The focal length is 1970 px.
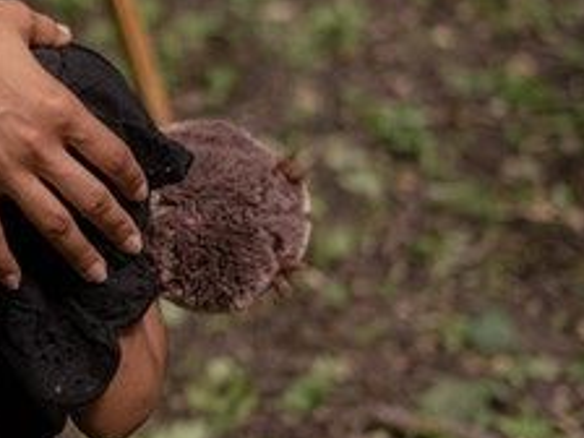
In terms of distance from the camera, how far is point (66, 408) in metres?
1.95

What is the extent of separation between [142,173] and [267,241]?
0.69 ft

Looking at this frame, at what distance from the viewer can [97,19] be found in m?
5.79

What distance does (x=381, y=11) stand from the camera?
20.4 feet

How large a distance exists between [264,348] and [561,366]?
661 millimetres

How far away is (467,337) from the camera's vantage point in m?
4.58

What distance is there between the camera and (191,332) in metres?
4.53

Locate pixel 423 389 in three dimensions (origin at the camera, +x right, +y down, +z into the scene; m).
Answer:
(0.29, 0.38, 4.39)

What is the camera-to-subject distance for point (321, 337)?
15.0ft

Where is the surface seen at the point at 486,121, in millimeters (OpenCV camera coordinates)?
(537, -273, 5604)

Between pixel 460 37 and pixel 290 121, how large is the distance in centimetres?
84

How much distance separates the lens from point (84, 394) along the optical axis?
6.37 feet

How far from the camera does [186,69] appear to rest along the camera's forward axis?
18.6 ft

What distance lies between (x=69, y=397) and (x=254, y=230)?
0.96 ft

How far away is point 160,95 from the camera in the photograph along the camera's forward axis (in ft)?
15.7

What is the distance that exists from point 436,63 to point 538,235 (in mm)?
1032

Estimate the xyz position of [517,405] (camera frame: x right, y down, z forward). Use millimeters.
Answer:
(482, 402, 4338)
